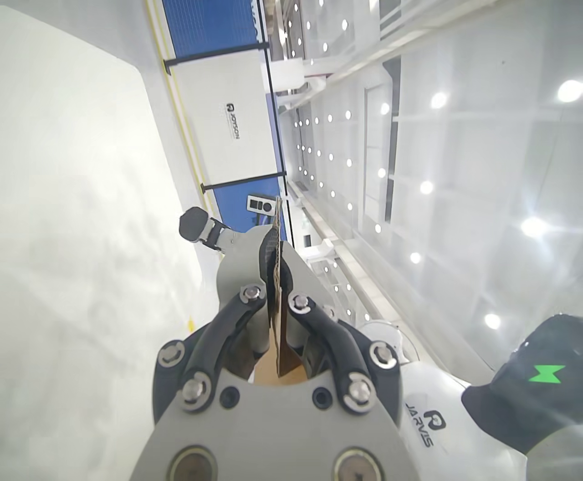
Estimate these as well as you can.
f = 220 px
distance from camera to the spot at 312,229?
7.54 metres from the camera.

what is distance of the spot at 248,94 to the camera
It's about 2.51 metres away.

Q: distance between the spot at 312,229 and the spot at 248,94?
approx 5.40 metres

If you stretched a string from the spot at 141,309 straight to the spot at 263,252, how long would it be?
About 0.37 metres.

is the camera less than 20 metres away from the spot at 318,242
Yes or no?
yes

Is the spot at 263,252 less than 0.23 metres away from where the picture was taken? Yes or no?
yes

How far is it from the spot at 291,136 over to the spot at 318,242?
Straight line: 3.94 metres.

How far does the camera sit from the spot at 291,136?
7.81 metres, roughly.

